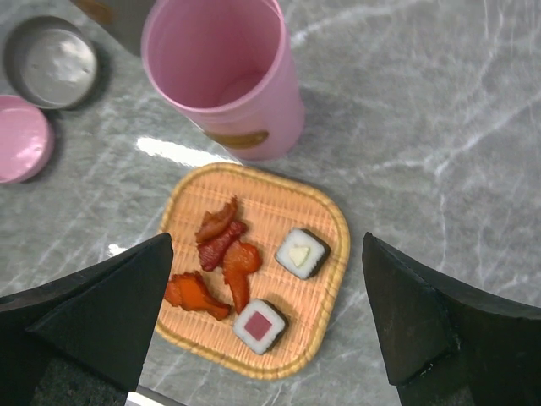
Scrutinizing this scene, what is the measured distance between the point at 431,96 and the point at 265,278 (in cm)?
26.4

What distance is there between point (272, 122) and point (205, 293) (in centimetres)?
18.4

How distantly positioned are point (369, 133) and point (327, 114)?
0.051 meters

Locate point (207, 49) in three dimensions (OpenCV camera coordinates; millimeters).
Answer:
(-64, -140, 305)

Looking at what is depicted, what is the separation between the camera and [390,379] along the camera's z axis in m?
0.112

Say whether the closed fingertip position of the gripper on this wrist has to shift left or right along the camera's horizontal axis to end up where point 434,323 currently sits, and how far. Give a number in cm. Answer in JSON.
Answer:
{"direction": "right", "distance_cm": 4.3}

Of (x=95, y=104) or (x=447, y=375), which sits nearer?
(x=447, y=375)

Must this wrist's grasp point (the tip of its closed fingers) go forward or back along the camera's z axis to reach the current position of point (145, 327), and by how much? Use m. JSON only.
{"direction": "back", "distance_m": 0.028}

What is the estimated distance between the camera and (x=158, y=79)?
0.245 m

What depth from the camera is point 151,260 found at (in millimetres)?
127

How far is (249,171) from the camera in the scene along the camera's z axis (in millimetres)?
348

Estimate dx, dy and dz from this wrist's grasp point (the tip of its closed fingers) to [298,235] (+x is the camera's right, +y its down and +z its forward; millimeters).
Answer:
(27, 15, 173)

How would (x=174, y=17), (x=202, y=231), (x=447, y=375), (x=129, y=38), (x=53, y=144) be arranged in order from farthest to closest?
(x=53, y=144)
(x=129, y=38)
(x=202, y=231)
(x=174, y=17)
(x=447, y=375)

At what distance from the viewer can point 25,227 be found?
415 millimetres

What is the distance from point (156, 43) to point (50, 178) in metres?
0.275

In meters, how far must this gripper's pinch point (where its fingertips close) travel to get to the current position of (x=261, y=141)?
0.168

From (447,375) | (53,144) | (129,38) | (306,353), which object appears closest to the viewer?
(447,375)

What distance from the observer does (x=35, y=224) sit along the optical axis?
1.355ft

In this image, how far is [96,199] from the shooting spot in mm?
403

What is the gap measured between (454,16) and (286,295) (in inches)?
13.88

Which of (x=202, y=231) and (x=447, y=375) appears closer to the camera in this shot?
(x=447, y=375)

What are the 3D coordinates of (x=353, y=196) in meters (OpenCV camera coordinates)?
(0.082, -0.005, 0.354)

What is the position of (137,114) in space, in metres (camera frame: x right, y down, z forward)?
(-0.172, -0.107, 0.407)

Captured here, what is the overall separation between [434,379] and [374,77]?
1.133 ft

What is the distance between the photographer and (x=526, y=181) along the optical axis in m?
0.330

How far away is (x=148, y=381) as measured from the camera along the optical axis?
36.7cm

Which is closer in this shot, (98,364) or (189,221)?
(98,364)
